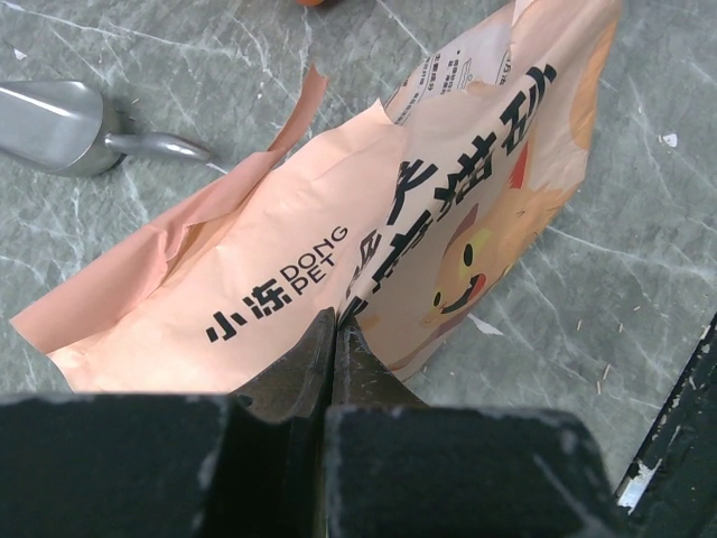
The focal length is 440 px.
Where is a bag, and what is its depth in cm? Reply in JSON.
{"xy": [199, 299], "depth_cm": 16.9}
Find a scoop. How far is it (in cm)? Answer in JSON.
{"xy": [61, 128], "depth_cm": 38.7}
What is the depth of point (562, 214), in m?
0.298
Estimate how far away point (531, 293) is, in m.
0.293
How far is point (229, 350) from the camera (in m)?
0.160
